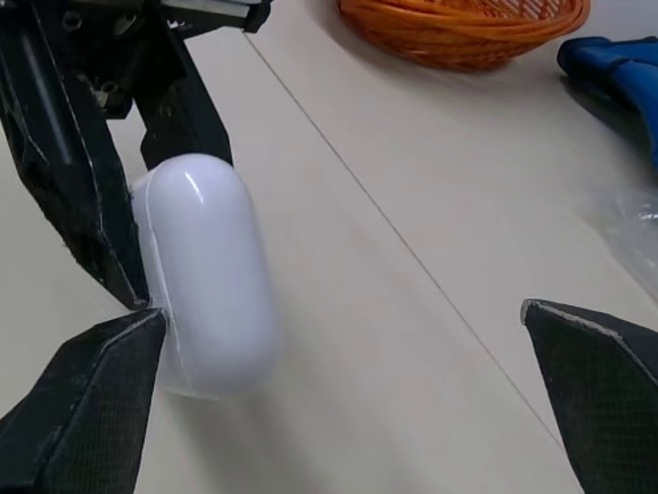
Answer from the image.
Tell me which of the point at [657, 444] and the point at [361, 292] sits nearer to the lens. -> The point at [657, 444].
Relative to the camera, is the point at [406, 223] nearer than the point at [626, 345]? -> No.
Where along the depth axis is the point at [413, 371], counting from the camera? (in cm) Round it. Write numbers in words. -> Twenty-seven centimetres.
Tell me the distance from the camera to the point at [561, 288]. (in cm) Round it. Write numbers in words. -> Thirty-four centimetres.
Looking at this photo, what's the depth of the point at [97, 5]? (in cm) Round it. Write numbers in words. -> Thirteen centimetres.
